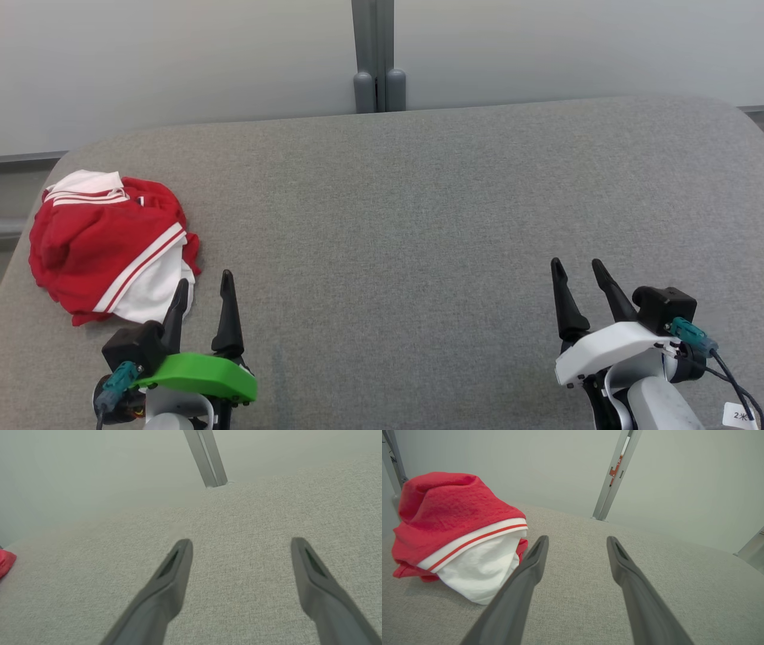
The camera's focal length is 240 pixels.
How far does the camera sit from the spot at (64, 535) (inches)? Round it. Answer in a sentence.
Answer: The spot at (64, 535) is at a depth of 21 inches.
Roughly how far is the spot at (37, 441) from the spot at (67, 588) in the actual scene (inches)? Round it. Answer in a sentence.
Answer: The spot at (37, 441) and the spot at (67, 588) sit about 26 inches from each other.
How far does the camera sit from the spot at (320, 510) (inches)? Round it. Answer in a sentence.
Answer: The spot at (320, 510) has a depth from the camera of 11 inches.
